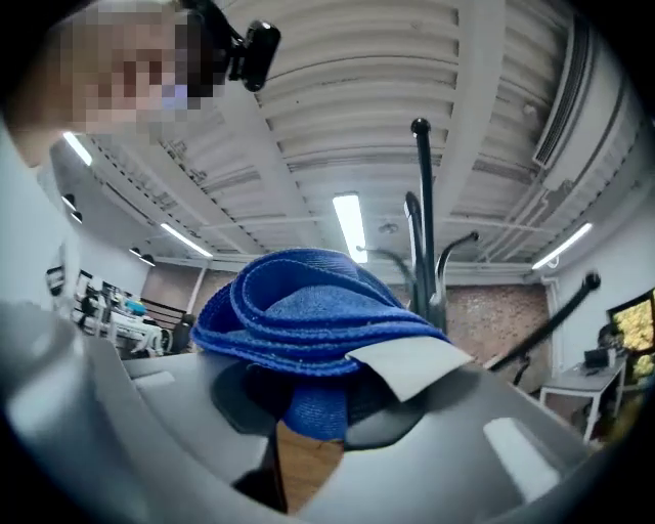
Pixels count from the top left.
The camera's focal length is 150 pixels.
**Question:** What's the camera's distance to point 280,225? Give it in m.
**Answer:** About 2.42 metres

**Question:** Find any pole and give the pixel.
**Answer:** 427,220

